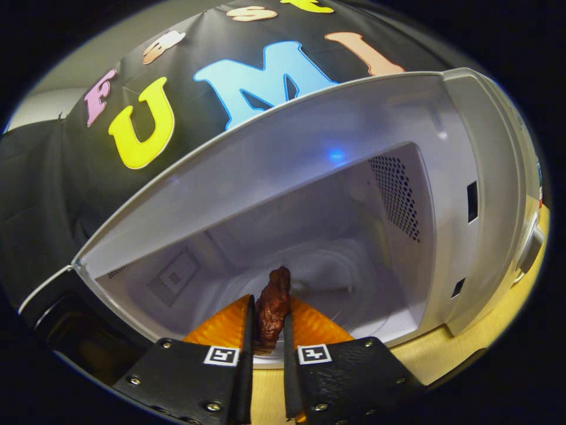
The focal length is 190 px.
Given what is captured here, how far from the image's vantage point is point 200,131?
44.0cm

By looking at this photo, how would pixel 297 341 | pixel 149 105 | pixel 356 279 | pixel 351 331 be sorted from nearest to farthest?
pixel 297 341 < pixel 351 331 < pixel 356 279 < pixel 149 105

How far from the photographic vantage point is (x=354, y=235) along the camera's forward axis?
0.952ft

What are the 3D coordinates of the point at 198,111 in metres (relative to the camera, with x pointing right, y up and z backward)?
(-0.223, 0.321, -0.422)

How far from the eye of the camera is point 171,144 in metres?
0.449

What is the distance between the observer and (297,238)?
33.6 centimetres

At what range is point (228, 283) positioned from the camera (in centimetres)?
31.5

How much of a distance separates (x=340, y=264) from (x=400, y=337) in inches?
5.91

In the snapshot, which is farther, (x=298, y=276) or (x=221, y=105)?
(x=221, y=105)

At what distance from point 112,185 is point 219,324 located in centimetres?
70.0

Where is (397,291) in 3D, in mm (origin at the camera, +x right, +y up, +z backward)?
(123, -92, -162)

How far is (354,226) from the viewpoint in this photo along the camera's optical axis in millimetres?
296

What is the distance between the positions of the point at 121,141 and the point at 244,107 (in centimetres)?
44.8

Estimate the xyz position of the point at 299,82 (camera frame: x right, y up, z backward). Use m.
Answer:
(0.052, 0.386, -0.392)

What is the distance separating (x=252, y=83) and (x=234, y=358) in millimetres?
575

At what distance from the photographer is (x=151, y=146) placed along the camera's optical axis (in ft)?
1.472

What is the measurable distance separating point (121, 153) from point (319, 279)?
2.319 feet

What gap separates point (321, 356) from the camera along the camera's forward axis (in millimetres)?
55

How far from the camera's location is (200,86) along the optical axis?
397 millimetres

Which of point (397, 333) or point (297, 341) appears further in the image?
point (397, 333)

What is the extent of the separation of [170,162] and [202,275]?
38.0 centimetres

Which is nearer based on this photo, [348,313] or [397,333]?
[397,333]

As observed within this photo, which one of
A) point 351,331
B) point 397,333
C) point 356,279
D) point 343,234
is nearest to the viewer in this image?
point 397,333
